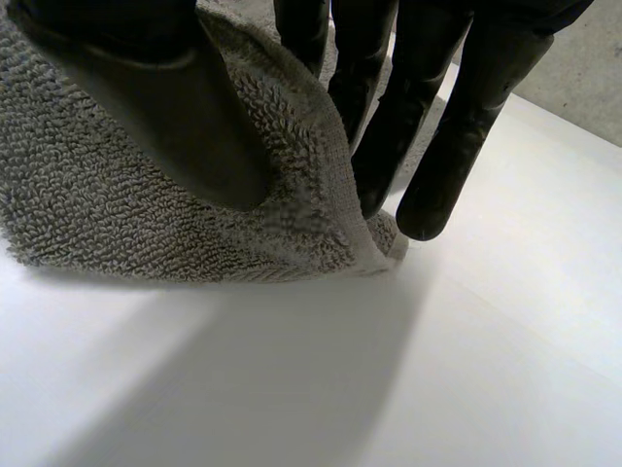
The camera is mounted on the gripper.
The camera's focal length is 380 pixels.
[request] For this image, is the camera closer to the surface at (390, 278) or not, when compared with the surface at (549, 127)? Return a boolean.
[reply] true
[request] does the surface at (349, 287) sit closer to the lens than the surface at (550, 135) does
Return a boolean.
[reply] true
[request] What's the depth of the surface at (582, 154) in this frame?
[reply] about 491 millimetres
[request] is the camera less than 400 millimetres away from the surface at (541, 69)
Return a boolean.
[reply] false
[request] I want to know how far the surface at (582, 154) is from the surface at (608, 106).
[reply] about 139 millimetres
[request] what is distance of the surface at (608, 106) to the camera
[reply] about 560 millimetres
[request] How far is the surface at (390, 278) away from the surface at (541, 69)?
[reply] about 520 millimetres
